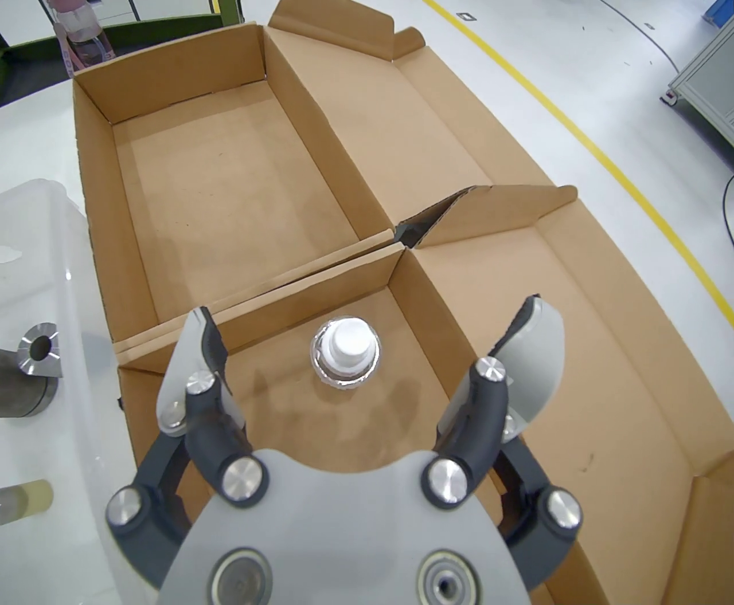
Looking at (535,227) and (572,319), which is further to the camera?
(535,227)

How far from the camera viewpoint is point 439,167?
0.965ft

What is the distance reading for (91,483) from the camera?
11.9 centimetres

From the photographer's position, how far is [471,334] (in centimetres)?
18.8

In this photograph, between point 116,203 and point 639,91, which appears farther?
point 639,91

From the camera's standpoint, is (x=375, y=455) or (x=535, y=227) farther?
(x=535, y=227)

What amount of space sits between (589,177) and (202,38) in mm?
1650

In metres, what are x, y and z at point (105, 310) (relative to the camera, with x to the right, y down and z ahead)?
(-0.169, 0.013, 0.175)

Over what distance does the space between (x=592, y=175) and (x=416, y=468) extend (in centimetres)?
177.1

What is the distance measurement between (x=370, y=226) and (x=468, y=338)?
0.421 feet

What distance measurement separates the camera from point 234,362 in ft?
0.76

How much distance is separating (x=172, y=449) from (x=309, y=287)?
127 millimetres

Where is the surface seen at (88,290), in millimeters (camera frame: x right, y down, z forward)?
(-173, -1, 167)

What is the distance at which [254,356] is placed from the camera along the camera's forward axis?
0.772ft

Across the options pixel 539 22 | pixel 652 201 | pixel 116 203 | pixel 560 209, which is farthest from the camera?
pixel 539 22

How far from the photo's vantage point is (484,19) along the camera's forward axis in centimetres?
173.1

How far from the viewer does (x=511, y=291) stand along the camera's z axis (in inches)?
9.13

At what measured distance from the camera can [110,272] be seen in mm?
197

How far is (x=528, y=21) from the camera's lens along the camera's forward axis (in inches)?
71.74

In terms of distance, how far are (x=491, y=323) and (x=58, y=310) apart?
27.7cm

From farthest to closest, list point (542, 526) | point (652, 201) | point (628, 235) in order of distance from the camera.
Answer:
1. point (652, 201)
2. point (628, 235)
3. point (542, 526)

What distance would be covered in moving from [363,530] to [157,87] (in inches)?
17.84

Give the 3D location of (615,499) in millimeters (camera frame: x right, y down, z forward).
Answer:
(181, 146, 172)
